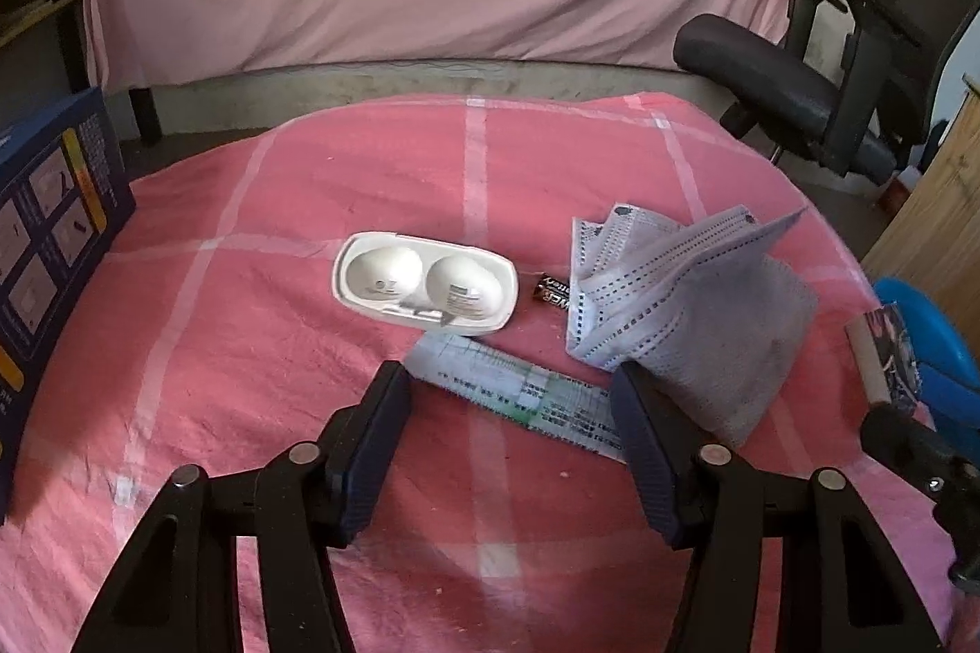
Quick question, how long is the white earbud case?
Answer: It's about 60mm long.
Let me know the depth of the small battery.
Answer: Roughly 143mm.
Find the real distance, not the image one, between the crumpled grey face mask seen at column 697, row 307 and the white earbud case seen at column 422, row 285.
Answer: 83mm or so.
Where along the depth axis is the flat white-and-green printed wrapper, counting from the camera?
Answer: About 115mm from the camera.
